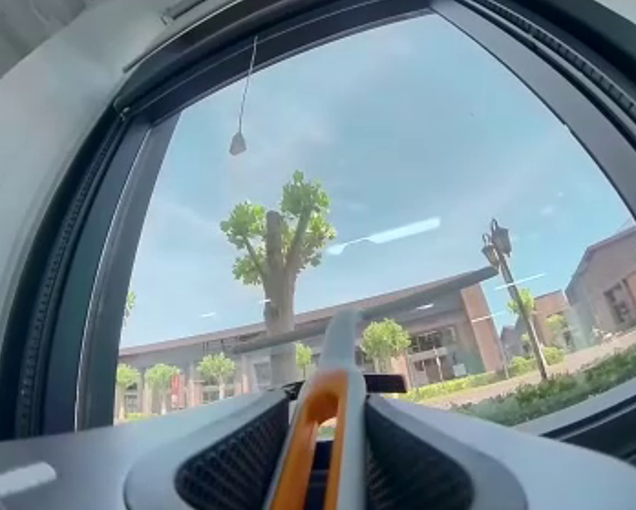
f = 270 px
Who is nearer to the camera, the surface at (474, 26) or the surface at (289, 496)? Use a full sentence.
In the depth comparison of the surface at (474, 26) and the surface at (289, 496), the closer one is the surface at (289, 496).
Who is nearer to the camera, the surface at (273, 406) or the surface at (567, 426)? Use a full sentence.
In the depth comparison of the surface at (273, 406) and the surface at (567, 426), the closer one is the surface at (273, 406).
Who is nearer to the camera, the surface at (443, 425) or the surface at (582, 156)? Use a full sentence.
In the depth comparison of the surface at (443, 425) and the surface at (582, 156), the closer one is the surface at (443, 425).
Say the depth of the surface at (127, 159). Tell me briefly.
The camera depth at the surface at (127, 159) is 577mm.
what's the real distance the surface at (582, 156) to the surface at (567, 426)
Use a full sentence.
As the crow flies, the surface at (582, 156) to the surface at (567, 426) is 305mm.
